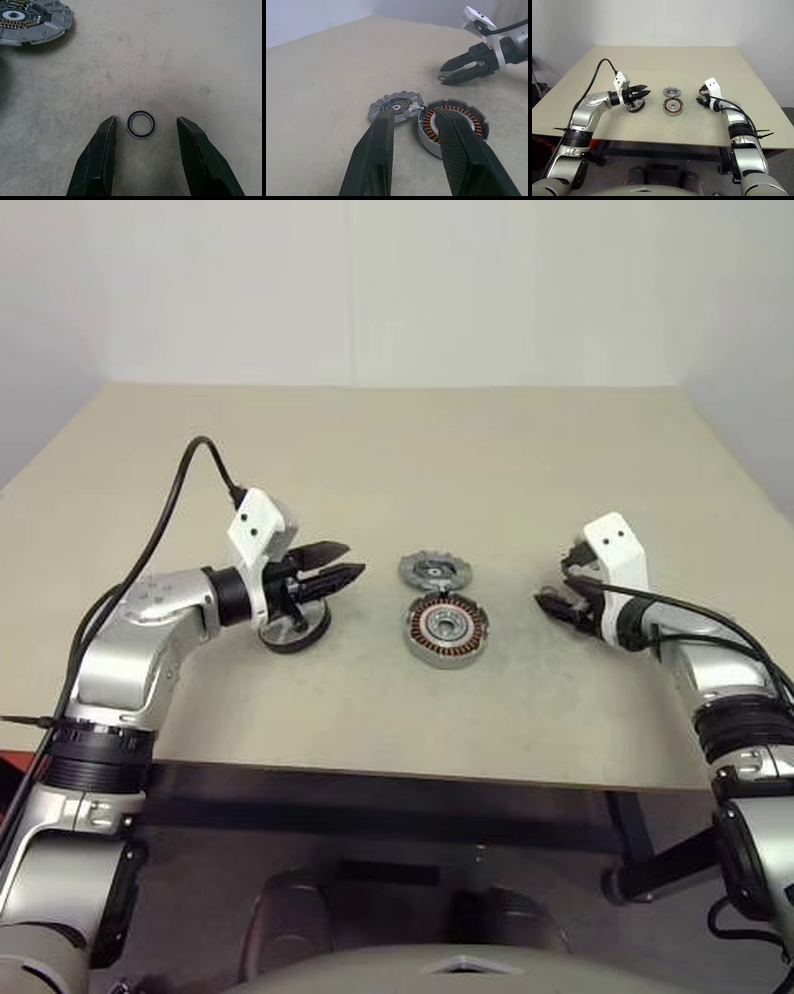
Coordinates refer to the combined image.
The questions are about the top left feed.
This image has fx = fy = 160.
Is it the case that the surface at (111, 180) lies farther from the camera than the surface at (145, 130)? No.
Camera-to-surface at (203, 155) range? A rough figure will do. Around 3 inches.
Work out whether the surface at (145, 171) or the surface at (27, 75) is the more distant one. The surface at (27, 75) is the farther one.
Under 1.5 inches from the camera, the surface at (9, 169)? No.
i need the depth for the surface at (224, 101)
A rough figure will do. Depth: 5 inches.
